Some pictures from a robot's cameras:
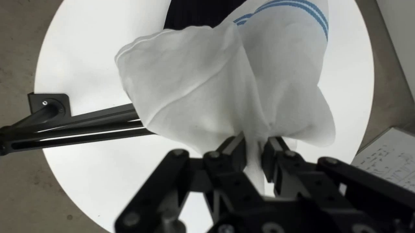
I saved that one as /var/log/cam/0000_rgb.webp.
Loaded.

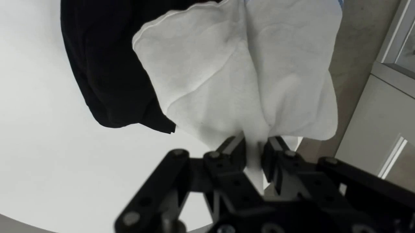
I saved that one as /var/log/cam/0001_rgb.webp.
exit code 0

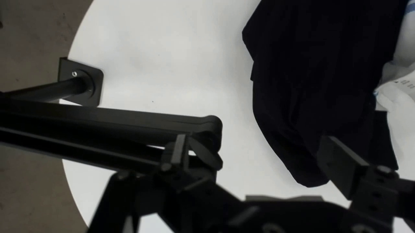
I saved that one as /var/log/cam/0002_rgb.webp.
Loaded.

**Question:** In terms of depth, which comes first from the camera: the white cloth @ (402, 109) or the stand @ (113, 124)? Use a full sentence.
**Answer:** Of the two, the white cloth @ (402, 109) and the stand @ (113, 124), the one nearest the camera is the stand.

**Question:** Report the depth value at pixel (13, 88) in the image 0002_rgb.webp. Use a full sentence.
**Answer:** Relative to the camera, pixel (13, 88) in the image 0002_rgb.webp sits at a depth of 132.6 centimetres.

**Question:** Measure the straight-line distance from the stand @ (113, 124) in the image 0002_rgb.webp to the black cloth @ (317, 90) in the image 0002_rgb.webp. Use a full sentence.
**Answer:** The real-world distance between the stand @ (113, 124) in the image 0002_rgb.webp and the black cloth @ (317, 90) in the image 0002_rgb.webp is approximately 27.8 centimetres.

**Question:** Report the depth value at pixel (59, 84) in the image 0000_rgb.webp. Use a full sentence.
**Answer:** The z-distance from the camera to pixel (59, 84) in the image 0000_rgb.webp is 56.2 centimetres.

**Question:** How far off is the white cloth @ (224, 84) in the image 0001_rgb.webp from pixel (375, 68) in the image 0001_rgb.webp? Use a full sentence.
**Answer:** In the real scene, pixel (375, 68) in the image 0001_rgb.webp and the white cloth @ (224, 84) in the image 0001_rgb.webp are separated by 142.2 centimetres, point to point.

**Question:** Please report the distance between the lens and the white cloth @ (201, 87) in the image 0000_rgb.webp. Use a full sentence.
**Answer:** The distance between the lens and the white cloth @ (201, 87) in the image 0000_rgb.webp is 16.3 centimetres.

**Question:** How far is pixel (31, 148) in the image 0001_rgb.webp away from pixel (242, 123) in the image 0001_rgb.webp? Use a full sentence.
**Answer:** In the real scene, pixel (31, 148) in the image 0001_rgb.webp and pixel (242, 123) in the image 0001_rgb.webp are separated by 57.1 centimetres, point to point.

